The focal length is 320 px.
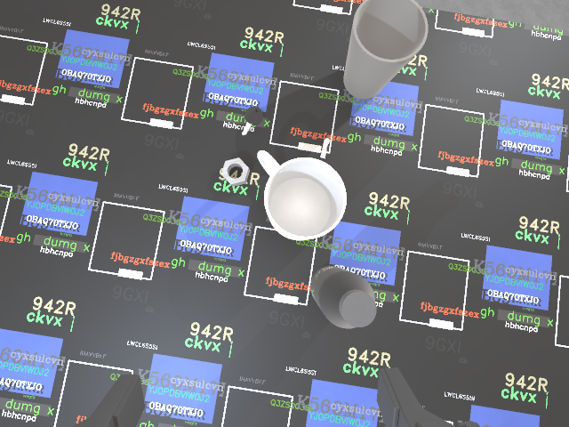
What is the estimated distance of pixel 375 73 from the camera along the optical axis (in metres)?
0.37

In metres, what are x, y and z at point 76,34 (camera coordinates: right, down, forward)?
(-0.294, -0.252, 0.456)

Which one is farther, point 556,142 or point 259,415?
point 556,142

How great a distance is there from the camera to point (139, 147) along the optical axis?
442 mm

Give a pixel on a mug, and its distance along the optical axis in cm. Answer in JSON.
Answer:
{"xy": [302, 197], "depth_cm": 43.5}

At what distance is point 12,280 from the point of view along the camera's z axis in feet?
1.39

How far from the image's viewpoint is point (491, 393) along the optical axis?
1.372 ft

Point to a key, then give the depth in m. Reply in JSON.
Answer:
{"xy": [252, 118], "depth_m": 0.445}

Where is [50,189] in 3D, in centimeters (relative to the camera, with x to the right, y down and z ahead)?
(-31.4, -3.2, 43.5)

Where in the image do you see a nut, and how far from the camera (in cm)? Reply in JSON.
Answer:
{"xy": [232, 165], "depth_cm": 43.0}

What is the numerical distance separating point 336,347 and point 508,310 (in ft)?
0.77

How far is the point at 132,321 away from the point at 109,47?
0.38 m

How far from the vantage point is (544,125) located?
1.492 feet

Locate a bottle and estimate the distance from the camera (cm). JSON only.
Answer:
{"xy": [343, 297], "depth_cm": 28.5}

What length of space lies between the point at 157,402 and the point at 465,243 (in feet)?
1.48

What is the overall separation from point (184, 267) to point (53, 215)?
18.8 cm

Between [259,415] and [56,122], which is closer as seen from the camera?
[259,415]

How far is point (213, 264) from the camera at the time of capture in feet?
1.41

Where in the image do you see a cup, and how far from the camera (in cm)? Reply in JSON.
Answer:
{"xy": [385, 40], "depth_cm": 41.0}

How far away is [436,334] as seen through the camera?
1.392ft

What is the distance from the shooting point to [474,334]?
1.395 feet

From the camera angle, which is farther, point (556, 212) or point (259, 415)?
point (556, 212)
